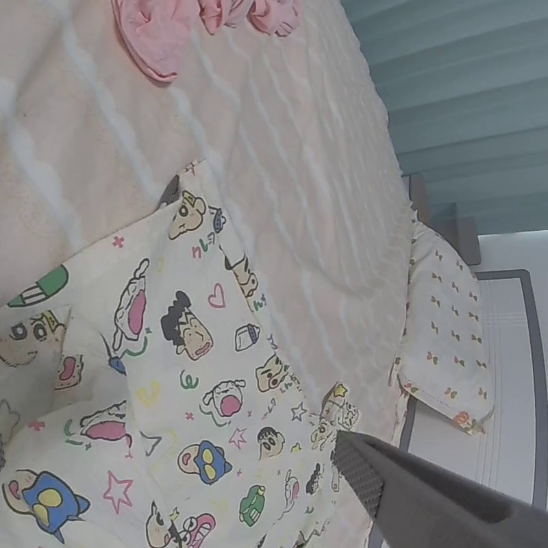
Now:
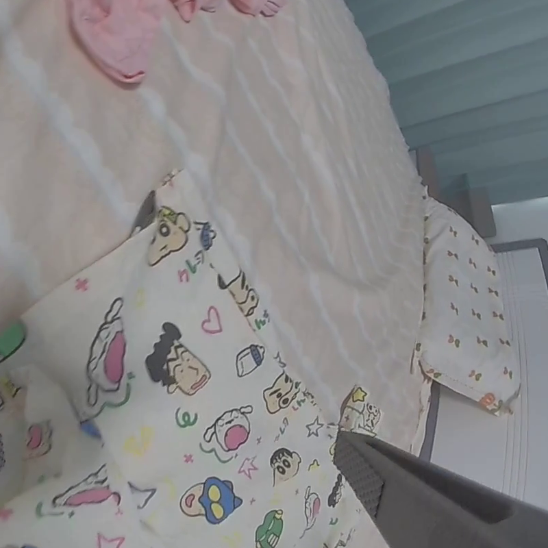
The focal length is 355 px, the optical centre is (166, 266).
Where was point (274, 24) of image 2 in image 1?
[286, 44]
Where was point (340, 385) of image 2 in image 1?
[323, 380]
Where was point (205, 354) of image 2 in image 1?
[210, 324]
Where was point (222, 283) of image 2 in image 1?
[228, 265]
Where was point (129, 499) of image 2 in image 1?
[139, 444]
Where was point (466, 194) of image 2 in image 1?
[454, 223]
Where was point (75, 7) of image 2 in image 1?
[121, 10]
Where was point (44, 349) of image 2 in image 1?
[82, 293]
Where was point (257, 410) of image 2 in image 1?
[250, 386]
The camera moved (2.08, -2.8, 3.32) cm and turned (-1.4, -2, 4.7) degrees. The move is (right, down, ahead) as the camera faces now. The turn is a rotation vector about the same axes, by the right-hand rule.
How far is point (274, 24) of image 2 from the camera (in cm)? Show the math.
Match in image 1: (286, 44)
Lens distortion: too large to triangulate
Depth ≈ 44.7 cm
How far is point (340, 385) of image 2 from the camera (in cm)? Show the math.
Match in image 1: (323, 380)
Lens distortion: too large to triangulate
Depth ≈ 41.5 cm
